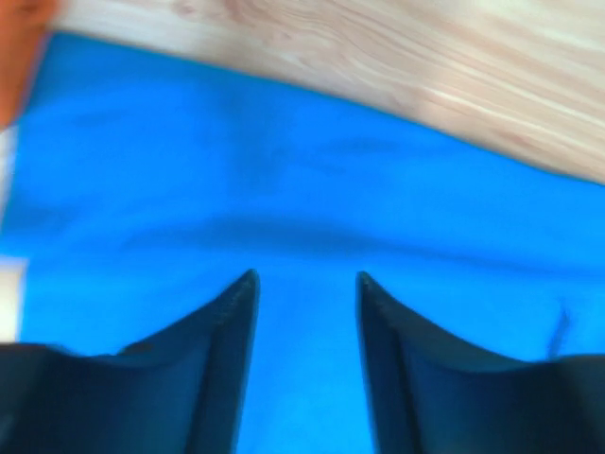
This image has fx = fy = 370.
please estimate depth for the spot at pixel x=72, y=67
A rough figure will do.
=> Approximately 16 cm
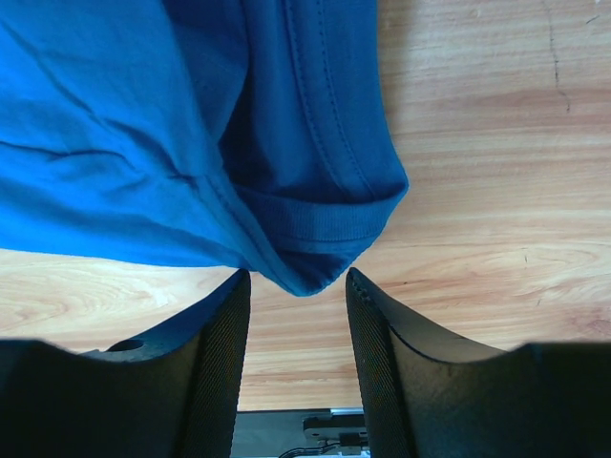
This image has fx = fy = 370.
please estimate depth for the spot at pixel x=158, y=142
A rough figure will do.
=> Approximately 8 cm
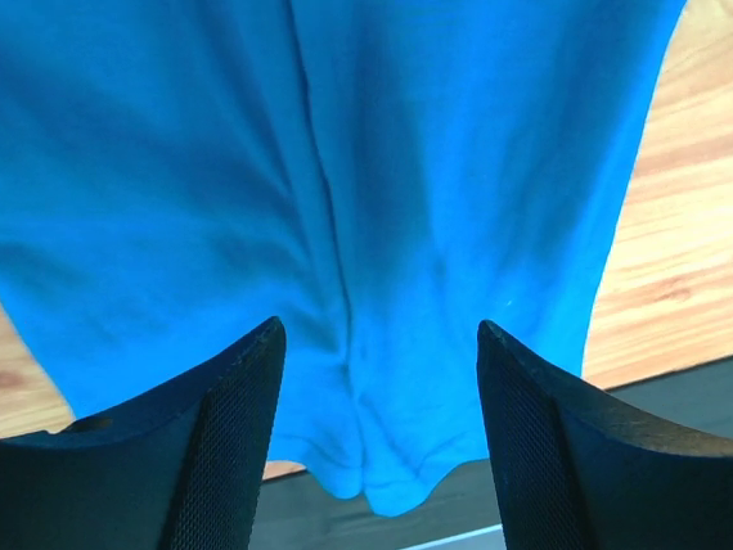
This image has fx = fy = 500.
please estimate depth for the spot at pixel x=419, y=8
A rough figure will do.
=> Approximately 11 cm
